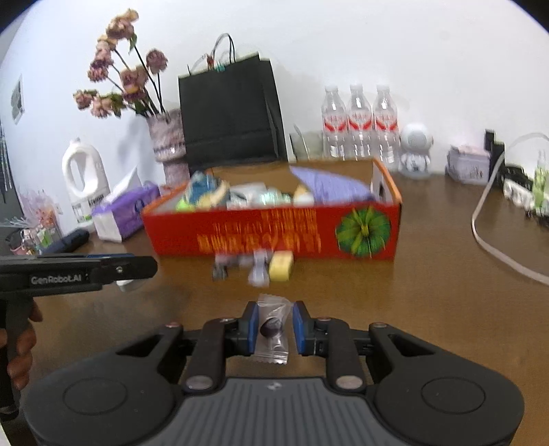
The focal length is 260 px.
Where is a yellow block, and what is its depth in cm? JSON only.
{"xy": [281, 269], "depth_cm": 26.9}
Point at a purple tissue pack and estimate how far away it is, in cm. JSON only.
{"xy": [123, 212], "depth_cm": 42.7}
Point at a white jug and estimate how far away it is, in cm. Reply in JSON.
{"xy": [84, 178], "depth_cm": 50.6}
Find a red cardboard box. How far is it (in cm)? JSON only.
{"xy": [260, 236], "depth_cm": 28.9}
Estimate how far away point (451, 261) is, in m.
0.249
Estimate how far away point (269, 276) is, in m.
0.275
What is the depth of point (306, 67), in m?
0.543
